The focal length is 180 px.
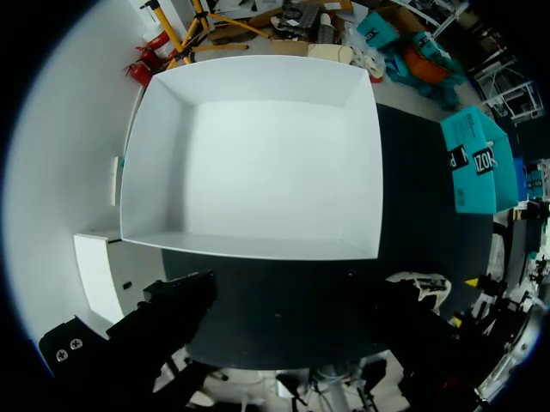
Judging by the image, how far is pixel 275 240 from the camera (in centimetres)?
32.2

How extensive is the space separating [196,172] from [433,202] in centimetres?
57.6

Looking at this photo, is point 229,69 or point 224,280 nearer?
point 229,69

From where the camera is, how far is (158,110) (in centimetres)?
25.3

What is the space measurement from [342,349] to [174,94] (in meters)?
0.730

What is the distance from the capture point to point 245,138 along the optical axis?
1.122 feet

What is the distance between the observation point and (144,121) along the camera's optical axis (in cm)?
22.4

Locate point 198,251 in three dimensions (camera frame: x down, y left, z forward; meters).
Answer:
(0.050, 0.101, 0.207)

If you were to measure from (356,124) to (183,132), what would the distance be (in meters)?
0.358

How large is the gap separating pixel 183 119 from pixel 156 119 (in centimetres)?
9.2

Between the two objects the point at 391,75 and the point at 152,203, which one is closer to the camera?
the point at 152,203

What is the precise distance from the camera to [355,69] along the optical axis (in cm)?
20.4

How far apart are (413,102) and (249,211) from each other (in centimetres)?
172.4

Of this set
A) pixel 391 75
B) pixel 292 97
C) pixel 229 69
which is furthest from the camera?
pixel 391 75

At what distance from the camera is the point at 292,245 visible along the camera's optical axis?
0.286m

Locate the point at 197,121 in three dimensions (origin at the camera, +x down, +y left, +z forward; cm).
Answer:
(-19.9, 18.4, 34.0)

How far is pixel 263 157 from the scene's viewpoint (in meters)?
0.343

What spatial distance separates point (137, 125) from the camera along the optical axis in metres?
0.211

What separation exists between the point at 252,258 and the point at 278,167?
0.602 ft

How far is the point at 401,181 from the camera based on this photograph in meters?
0.347

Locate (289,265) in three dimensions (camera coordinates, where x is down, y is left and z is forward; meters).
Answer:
(0.108, -0.018, 0.346)

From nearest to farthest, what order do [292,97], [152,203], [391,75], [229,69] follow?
[229,69], [152,203], [292,97], [391,75]
